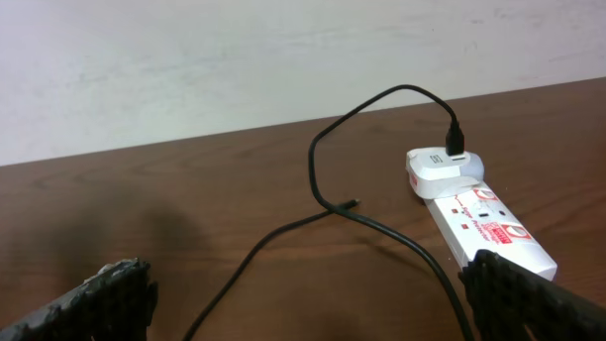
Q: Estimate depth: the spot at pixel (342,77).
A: 57.4 cm
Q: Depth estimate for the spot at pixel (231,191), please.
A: 45.0 cm
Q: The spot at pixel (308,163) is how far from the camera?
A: 47.9 cm
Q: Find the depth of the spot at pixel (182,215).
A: 42.0 cm
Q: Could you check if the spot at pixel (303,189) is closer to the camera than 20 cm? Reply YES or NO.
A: NO
